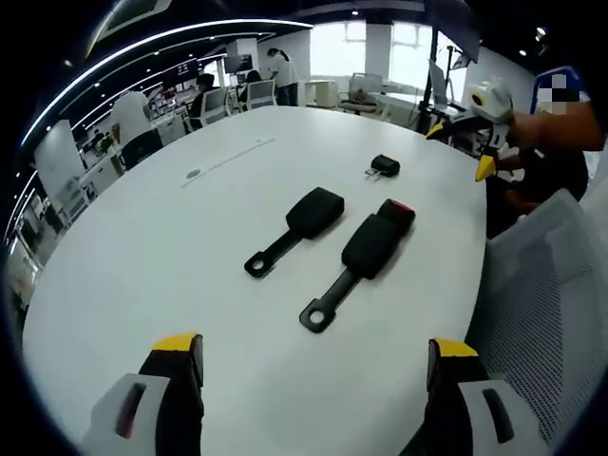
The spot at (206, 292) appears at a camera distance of 199 millimeters.
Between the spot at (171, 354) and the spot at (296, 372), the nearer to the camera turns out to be the spot at (171, 354).
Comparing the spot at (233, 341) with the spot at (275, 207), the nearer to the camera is the spot at (233, 341).
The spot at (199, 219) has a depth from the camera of 282 millimeters.
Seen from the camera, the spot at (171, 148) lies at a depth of 565 millimeters.
